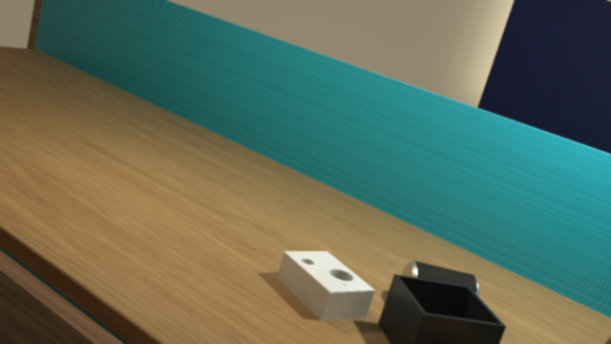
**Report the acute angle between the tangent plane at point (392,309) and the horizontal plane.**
90 deg

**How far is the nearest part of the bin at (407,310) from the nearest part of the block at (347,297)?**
2.0 centimeters

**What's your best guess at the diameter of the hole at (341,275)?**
3.8 centimeters

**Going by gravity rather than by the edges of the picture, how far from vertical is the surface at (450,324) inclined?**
0 deg

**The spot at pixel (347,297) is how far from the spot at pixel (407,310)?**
9.4 centimeters

